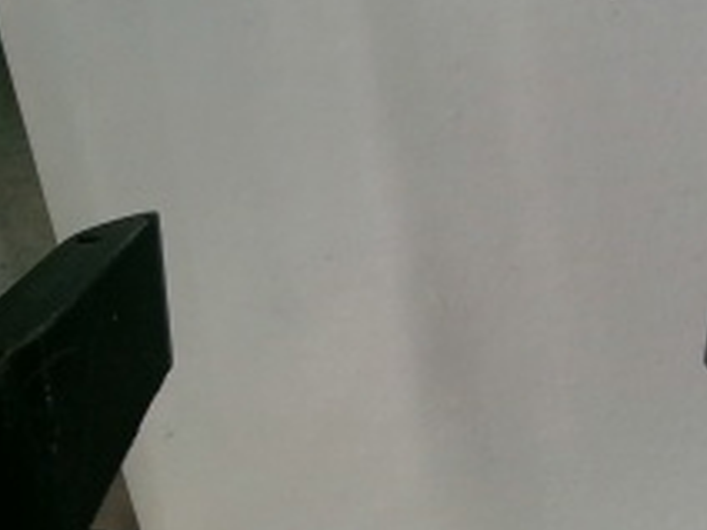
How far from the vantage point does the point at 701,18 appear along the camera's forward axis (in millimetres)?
207

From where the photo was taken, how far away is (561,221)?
224 millimetres

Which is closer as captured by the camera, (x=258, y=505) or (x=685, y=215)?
(x=685, y=215)

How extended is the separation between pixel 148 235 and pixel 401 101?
0.449ft

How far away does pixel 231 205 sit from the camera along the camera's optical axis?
23.0 centimetres

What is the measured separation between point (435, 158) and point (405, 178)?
1.1cm

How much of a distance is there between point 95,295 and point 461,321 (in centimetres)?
16.5

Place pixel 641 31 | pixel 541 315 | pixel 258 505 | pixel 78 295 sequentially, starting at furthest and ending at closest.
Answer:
pixel 258 505
pixel 541 315
pixel 641 31
pixel 78 295

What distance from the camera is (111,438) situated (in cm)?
8.6

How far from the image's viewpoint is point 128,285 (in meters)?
0.091

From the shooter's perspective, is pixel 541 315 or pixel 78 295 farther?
pixel 541 315

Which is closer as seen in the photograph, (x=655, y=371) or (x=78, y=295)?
(x=78, y=295)

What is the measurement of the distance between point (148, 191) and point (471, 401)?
0.124m

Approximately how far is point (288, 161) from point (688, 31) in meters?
0.127

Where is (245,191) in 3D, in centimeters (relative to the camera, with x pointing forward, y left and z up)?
(22.8, 3.4, 2.3)

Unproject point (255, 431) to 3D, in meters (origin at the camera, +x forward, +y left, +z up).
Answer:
(0.246, 0.032, -0.055)

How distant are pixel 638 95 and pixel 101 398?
0.609 feet

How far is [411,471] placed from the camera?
0.806ft

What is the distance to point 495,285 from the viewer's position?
0.753 feet

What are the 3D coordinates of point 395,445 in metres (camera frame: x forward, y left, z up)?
(0.244, -0.014, -0.059)

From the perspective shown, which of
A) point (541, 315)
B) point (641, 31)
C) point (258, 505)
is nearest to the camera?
point (641, 31)

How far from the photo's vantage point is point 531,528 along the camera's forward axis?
24.7 centimetres

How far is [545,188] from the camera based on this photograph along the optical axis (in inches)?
8.73
